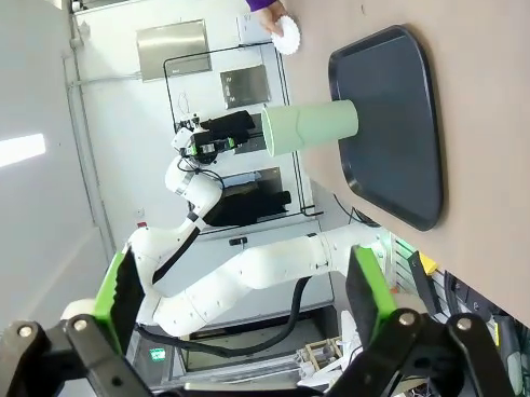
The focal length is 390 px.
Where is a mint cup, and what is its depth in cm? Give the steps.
Position in the image: (291, 127)
Edges: (306, 105), (314, 144)
Span in the image = √((314 − 306)² + (144 − 105)²) = 40 px
Real span ≈ 6.7 cm
Depth = focal length × real span / span in the image = 390 × 6.7 / 40 = 65.3 cm
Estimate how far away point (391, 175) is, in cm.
55.9
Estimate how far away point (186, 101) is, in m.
4.24
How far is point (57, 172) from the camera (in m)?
3.35
